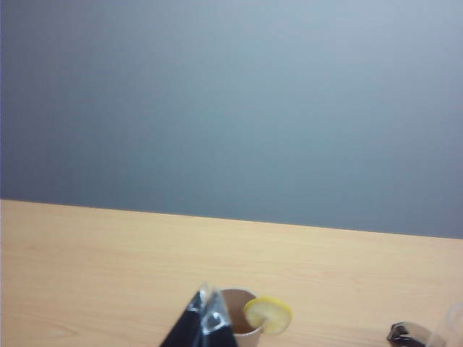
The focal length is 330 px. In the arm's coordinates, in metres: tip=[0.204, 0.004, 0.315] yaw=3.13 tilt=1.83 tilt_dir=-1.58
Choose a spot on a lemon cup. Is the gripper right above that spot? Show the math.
Lemon cup: at (242, 322)
Where the gripper would land: below the picture
Error right in the picture ~ 0.023 m
Error up in the picture ~ 0.273 m
Picture right, in the arm's axes = (cos(yaw), sin(yaw)) = (cos(3.13), sin(3.13)) = (-1.000, 0.012)
Picture up, in the arm's axes = (-sin(yaw), cos(yaw)) = (-0.012, -1.000)
Move = error right * picture right + error up * picture up = 0.023 * (-1.000, 0.012) + 0.273 * (-0.012, -1.000) = (-0.026, -0.273) m
Target = tip + move = (0.204, 0.004) + (-0.026, -0.273) = (0.178, -0.269) m
Length of the move = sqrt((-0.026)**2 + (-0.273)**2) = 0.274 m
Lined up (within 0.02 m)? 0.274 >= 0.02, so no
